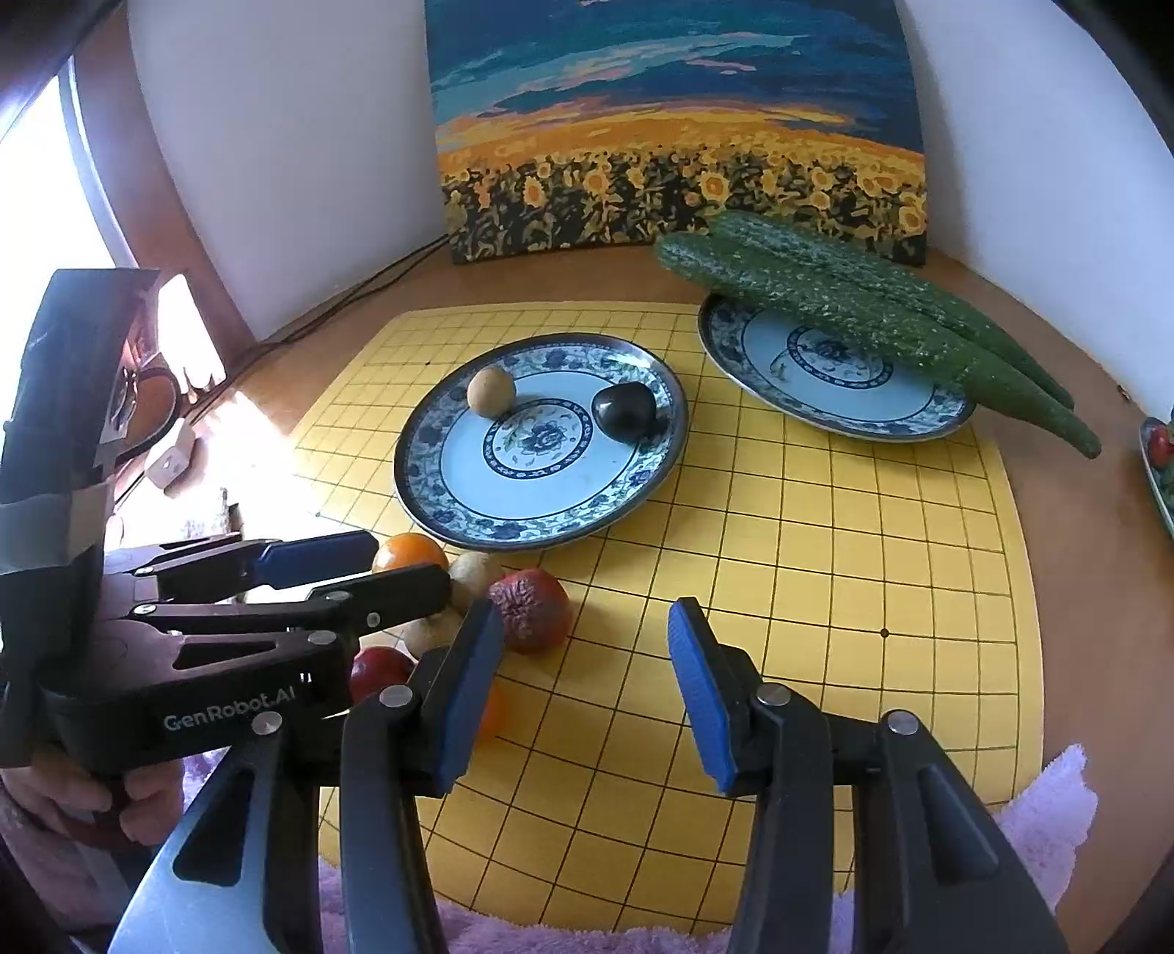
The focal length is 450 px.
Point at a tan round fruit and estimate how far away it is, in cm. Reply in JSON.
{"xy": [490, 392], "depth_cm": 22.6}
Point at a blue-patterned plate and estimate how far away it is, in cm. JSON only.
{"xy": [439, 499], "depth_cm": 20.6}
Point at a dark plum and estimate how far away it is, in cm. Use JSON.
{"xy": [624, 411], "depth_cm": 19.8}
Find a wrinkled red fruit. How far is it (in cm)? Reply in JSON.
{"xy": [530, 609], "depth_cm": 14.3}
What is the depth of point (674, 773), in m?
0.126
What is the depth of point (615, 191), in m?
0.354
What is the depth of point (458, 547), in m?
0.196
